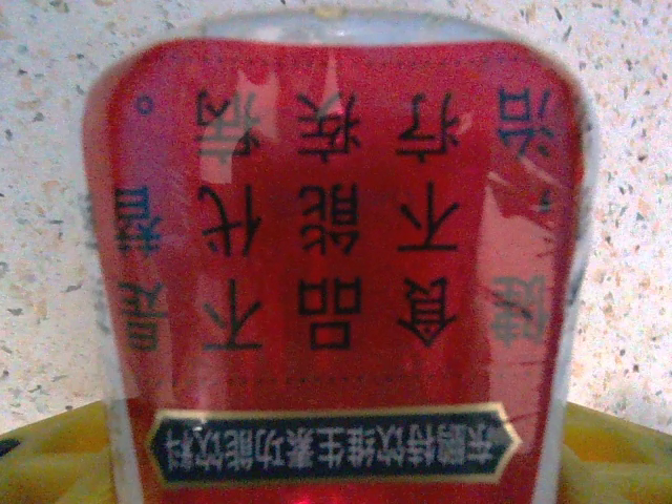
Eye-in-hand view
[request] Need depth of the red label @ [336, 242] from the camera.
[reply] 5.6cm.
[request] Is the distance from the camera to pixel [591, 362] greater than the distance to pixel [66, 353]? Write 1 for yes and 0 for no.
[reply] 1
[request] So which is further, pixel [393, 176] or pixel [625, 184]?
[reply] Pixel [625, 184].
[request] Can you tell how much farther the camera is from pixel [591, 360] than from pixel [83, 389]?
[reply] 2.7cm.
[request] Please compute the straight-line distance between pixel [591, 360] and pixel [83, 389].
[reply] 14.3cm.
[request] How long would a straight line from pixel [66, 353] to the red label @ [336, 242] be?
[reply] 8.1cm.
